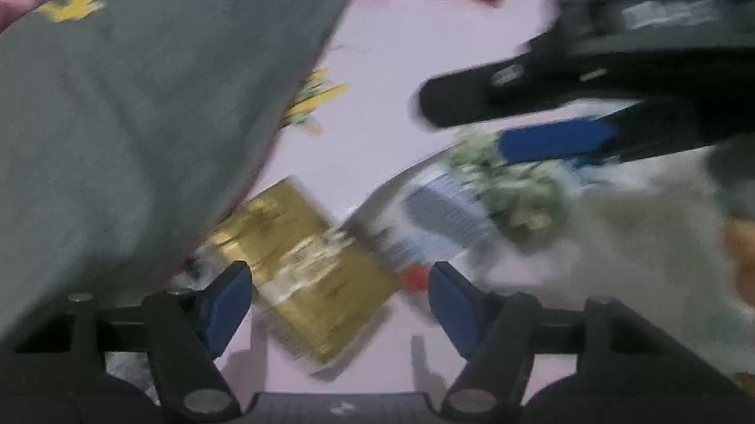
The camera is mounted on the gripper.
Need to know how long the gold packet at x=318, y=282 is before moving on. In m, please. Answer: About 0.07m.
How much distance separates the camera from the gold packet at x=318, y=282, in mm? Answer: About 182mm.
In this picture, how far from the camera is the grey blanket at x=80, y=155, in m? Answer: About 0.17m.
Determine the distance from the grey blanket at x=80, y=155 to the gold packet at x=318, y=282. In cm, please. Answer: About 11cm.
